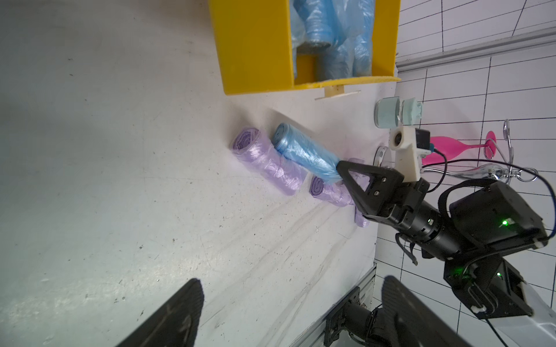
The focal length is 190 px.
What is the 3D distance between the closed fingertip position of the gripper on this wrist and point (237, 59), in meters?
0.113

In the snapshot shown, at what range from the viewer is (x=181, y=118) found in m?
0.171

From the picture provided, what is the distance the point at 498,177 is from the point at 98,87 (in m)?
0.733

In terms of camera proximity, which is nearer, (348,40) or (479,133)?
(348,40)

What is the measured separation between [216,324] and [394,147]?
1.079ft

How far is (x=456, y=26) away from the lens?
1.778 ft

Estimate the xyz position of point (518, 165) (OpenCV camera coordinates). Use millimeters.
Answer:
(648, -23, 544)

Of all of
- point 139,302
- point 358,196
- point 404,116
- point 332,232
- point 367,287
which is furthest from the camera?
point 367,287

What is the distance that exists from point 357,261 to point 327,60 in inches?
22.09

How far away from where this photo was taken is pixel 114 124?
13.8 cm

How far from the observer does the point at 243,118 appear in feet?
0.727

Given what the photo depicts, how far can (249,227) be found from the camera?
246mm

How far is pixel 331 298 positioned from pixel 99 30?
549 mm

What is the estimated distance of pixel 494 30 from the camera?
0.534 metres

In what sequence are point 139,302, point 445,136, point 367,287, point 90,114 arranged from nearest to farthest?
point 90,114 < point 139,302 < point 445,136 < point 367,287

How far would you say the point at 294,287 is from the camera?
337 mm

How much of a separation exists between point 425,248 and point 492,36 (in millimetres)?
667

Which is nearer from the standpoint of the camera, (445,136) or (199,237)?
(199,237)

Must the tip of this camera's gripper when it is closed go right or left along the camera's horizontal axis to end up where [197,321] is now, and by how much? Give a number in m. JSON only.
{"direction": "left", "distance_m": 0.042}

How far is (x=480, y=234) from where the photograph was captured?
232 millimetres

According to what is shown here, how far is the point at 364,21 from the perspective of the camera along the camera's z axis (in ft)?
0.634

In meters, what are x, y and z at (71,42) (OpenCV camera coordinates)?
(-0.132, -0.076, 0.120)

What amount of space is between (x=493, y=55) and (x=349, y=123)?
0.550 meters

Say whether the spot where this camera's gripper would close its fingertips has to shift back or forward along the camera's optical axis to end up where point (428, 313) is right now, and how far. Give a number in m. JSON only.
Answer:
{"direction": "back", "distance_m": 0.025}

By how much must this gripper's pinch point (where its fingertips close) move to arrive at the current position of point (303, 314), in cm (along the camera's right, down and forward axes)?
(3.0, 20.0, 27.5)

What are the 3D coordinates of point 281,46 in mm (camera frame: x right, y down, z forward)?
(-2, -53, 87)

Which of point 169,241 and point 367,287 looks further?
point 367,287
